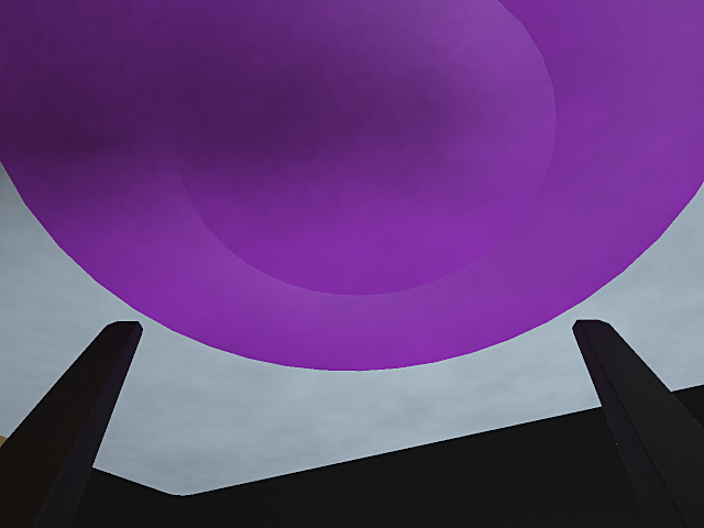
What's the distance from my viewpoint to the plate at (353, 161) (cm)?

14.9 cm

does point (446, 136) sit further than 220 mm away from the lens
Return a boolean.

false

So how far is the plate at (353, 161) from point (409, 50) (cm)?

4.0 cm

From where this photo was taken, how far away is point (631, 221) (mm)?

160 mm

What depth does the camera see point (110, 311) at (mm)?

211 mm

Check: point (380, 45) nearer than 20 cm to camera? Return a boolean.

true

